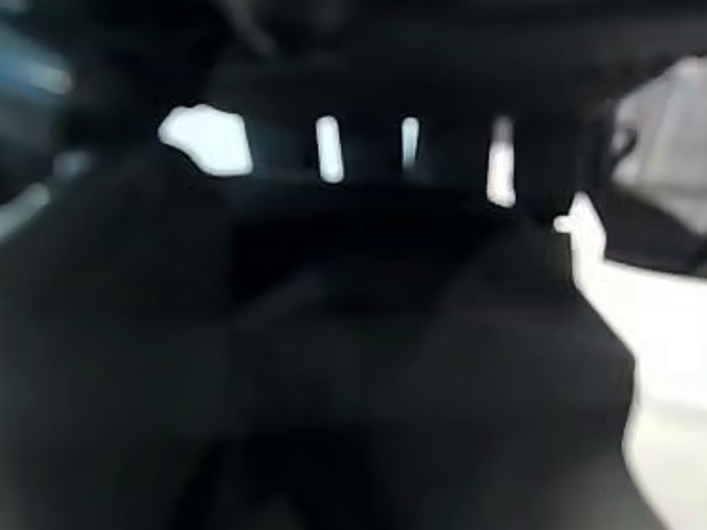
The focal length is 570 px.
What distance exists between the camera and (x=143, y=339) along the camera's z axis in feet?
0.23

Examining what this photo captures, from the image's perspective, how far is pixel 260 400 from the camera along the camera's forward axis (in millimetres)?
79

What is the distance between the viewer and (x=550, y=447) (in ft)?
0.26

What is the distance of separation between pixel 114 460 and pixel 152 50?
1.78 inches

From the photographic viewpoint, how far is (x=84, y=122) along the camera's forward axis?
0.07 metres

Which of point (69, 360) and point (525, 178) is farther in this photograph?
point (525, 178)

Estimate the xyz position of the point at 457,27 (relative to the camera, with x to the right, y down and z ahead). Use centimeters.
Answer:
(1.1, -2.6, 6.0)

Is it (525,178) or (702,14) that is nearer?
(702,14)

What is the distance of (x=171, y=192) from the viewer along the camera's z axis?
2.74 inches

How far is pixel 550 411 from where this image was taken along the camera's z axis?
81 millimetres

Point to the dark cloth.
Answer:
(416, 485)

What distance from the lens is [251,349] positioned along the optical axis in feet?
0.26

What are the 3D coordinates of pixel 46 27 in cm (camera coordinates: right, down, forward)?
(-3.3, -2.6, 6.8)

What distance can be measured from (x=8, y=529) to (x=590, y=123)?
0.09m

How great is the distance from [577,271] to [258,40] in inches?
2.39

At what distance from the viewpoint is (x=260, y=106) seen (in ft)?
0.29

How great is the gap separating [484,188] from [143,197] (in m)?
0.06
